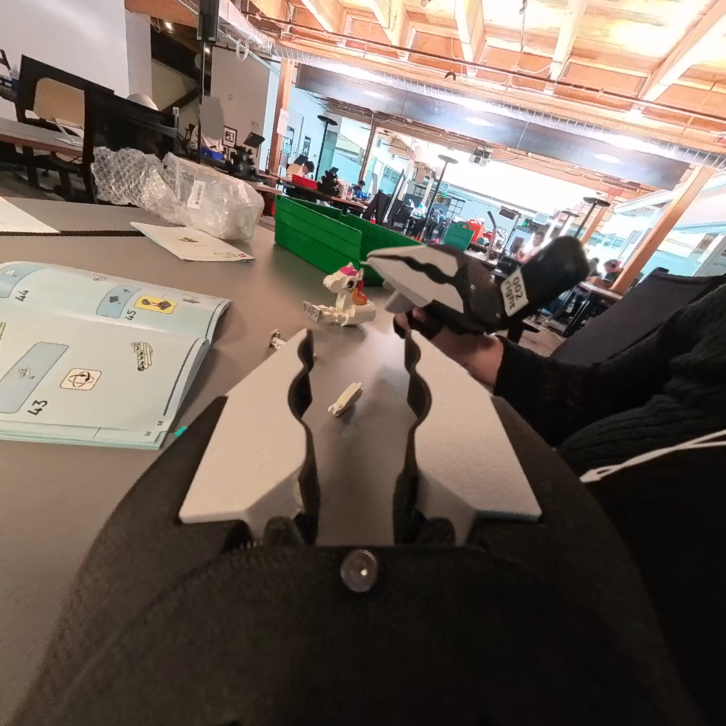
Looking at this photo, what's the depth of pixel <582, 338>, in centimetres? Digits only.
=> 95.2
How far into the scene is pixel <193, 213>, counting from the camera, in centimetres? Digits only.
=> 57.1
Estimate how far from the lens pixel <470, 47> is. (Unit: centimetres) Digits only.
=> 427.2
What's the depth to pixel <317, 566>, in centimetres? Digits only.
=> 5.0
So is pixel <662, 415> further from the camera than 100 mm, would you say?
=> Yes
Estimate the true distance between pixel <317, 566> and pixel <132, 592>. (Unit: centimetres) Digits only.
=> 3.1
